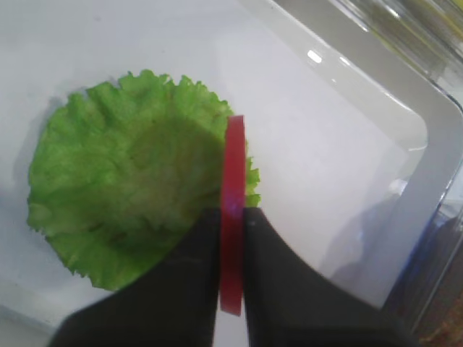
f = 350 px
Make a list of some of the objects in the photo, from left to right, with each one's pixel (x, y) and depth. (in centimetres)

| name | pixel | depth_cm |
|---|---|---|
| green lettuce leaf | [118, 176] | 17.7 |
| white tray | [330, 134] | 23.2 |
| clear plastic container | [427, 35] | 20.0 |

